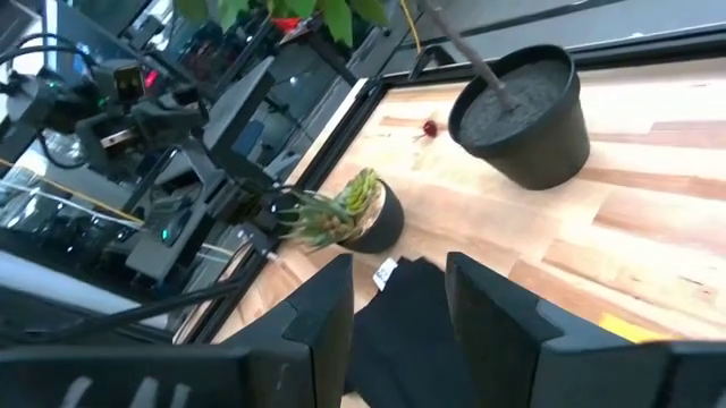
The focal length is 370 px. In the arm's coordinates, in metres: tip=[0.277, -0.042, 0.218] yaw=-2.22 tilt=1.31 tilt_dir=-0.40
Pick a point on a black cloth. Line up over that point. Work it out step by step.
Black cloth: pixel (406, 367)
Going straight down, the gripper lands: below the picture
Offset right in the picture ≈ -0.162 m
Offset up in the picture ≈ 0.092 m
Picture right, in the arm's axes = (cos(yaw), sin(yaw)) = (cos(-2.22), sin(-2.22)) = (-0.605, -0.797)
Picture up, in the arm's axes = (-sin(yaw), cos(yaw)) = (0.797, -0.605)
Move = offset right × picture right + offset up × picture up = -0.162 × (-0.605, -0.797) + 0.092 × (0.797, -0.605) = (0.171, 0.073) m
New position = tip + move = (0.277, -0.042) + (0.171, 0.073) = (0.448, 0.031) m
Distance to move = √(0.171² + 0.073²) = 0.186 m
Lined up before the move (within 0.02 m)? 0.186 ≥ 0.02, so no
